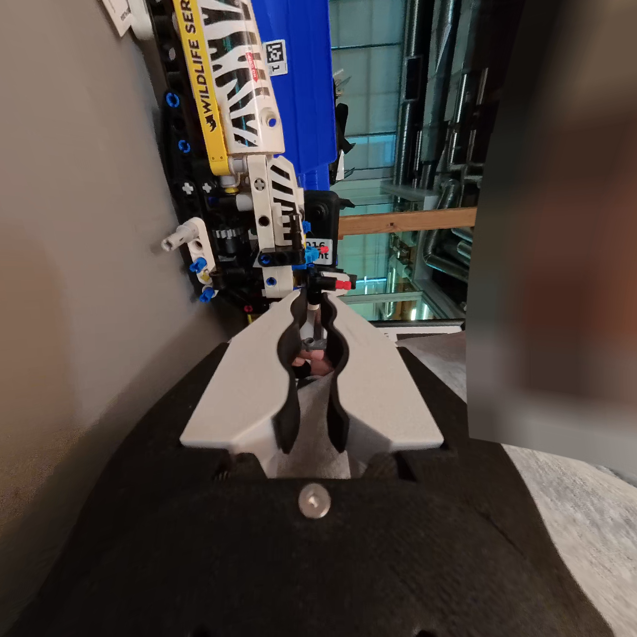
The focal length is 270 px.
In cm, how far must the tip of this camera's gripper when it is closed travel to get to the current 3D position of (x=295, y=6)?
43.3

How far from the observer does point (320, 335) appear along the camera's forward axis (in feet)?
0.614

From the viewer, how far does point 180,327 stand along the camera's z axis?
0.427 ft

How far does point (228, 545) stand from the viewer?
0.146ft

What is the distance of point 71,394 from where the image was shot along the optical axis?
2.85 inches

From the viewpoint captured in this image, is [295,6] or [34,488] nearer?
[34,488]

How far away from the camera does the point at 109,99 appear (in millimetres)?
94

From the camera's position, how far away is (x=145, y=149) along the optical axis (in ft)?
0.367

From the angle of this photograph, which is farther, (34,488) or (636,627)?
(636,627)

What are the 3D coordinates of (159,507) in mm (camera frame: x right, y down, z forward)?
(-30, 36, 51)

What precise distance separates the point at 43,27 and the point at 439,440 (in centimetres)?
14.9

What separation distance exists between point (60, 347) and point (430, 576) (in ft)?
0.314

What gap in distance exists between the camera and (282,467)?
20.1cm

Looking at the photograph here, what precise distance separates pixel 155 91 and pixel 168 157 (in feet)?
0.099

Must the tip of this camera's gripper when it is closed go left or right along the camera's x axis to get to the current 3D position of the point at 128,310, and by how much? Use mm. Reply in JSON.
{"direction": "left", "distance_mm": 69}

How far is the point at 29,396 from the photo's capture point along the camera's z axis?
0.062 m

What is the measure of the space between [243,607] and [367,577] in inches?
0.74

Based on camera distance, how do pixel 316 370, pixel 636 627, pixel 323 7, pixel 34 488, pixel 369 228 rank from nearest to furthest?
1. pixel 34 488
2. pixel 636 627
3. pixel 316 370
4. pixel 323 7
5. pixel 369 228

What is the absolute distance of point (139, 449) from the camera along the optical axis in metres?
0.062

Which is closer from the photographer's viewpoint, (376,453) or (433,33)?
(376,453)

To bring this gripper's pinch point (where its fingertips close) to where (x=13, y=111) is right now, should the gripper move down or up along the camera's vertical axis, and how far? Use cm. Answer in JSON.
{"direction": "up", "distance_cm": 3.4}

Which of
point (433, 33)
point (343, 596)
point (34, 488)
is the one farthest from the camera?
point (433, 33)

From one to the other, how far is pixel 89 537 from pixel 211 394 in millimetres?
35

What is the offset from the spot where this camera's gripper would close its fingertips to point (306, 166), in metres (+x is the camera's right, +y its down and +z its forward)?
(-0.017, -0.196, 0.216)

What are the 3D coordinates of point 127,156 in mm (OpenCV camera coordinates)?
(-72, -61, 101)

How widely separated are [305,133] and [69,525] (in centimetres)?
42.7

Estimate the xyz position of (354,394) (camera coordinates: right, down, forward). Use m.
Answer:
(0.010, 0.022, 0.076)
